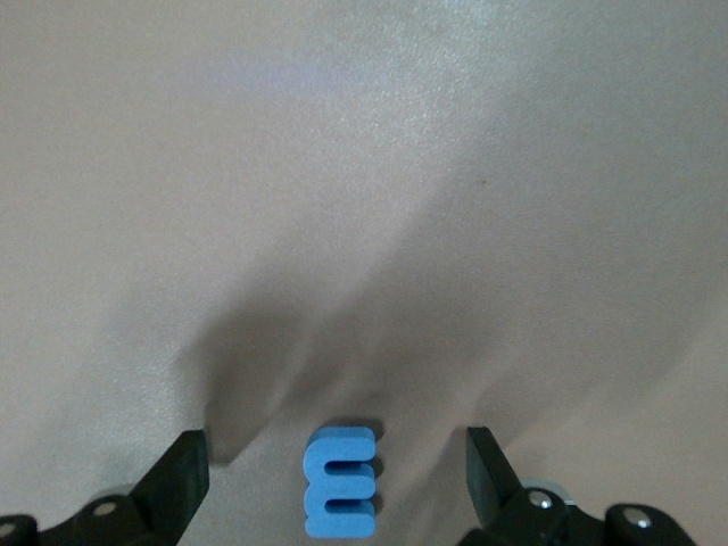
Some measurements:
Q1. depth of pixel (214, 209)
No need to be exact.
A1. 0.14 meters.

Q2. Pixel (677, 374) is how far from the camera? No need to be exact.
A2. 0.15 meters.

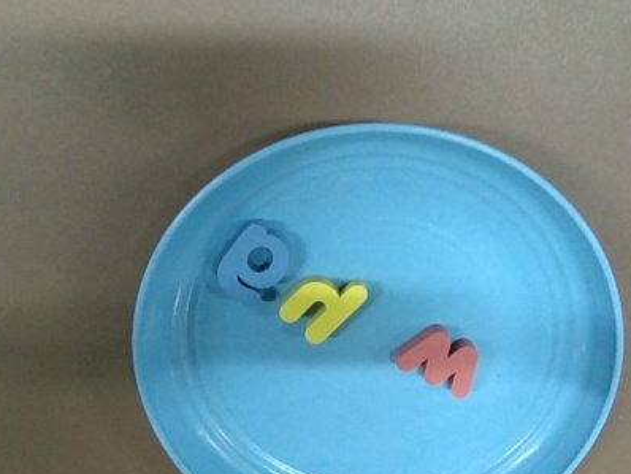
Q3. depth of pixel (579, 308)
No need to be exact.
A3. 0.24 meters.

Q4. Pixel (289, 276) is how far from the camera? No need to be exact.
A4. 0.26 meters.

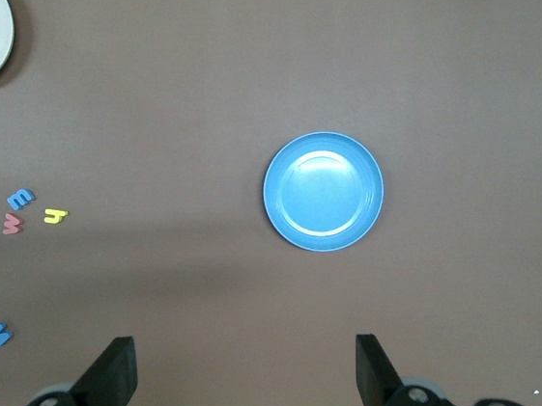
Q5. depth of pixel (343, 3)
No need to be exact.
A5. 0.61 meters.

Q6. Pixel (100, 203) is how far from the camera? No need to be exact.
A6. 0.63 meters.

